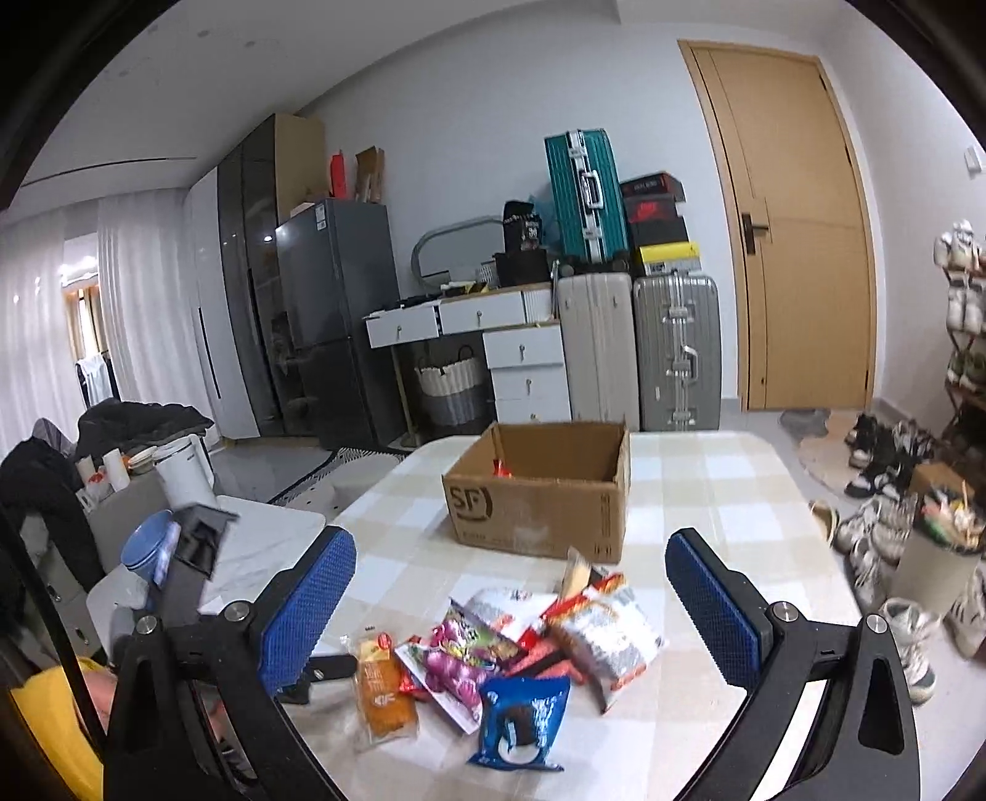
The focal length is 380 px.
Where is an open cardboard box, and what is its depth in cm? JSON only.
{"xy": [536, 499], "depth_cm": 42.1}
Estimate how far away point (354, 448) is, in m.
2.401
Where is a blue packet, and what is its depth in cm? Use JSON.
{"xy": [524, 721], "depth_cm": 21.4}
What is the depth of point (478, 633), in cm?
28.9
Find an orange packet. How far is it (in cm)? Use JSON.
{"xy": [382, 684], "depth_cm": 25.1}
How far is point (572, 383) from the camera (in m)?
1.797
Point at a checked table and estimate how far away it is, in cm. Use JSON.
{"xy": [708, 493], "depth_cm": 51.4}
